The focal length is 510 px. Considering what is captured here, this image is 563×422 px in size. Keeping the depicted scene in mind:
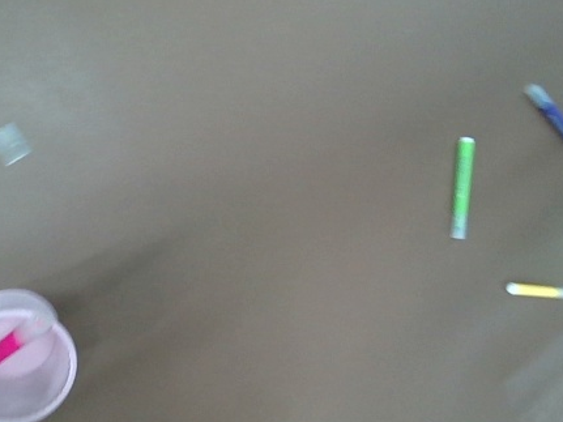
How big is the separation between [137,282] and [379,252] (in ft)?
0.984

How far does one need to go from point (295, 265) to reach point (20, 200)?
295 millimetres

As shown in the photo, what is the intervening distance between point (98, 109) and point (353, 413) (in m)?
0.466

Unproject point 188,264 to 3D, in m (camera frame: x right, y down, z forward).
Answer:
(-0.096, 0.055, 0.513)

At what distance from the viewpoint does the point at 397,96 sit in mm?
632

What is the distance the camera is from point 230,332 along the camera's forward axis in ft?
1.771

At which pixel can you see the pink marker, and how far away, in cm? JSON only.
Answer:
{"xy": [0, 352], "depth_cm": 38.8}

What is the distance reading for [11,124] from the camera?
16.84 inches

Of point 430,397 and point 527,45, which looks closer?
point 430,397

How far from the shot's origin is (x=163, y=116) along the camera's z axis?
494 mm

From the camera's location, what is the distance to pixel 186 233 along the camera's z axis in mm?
511

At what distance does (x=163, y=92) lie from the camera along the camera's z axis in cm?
49.3

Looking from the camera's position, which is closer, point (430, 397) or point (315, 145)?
point (315, 145)

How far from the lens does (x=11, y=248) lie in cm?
43.1

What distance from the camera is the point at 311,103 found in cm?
57.4

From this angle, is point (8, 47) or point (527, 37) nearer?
point (8, 47)

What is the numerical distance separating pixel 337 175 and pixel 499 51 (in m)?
0.303

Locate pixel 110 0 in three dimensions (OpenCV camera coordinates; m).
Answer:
(-0.157, -0.191, 0.465)
